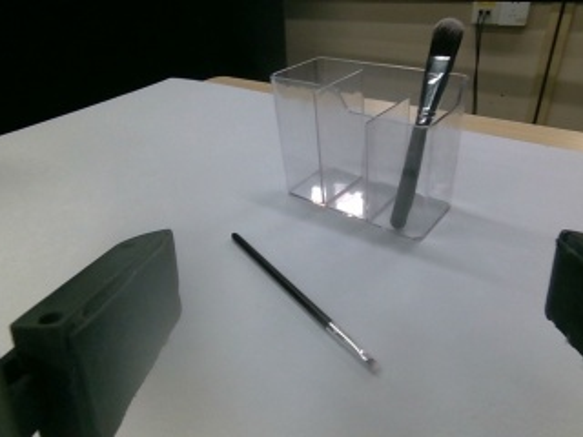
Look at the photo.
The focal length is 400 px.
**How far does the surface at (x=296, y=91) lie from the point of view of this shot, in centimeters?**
27.5

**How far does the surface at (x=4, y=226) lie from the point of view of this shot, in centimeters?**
35.0

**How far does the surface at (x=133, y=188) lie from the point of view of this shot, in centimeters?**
38.0

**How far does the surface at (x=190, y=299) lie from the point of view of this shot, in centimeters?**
25.2

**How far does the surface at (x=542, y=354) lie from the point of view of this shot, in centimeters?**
18.7

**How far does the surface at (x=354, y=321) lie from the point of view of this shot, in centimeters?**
22.1

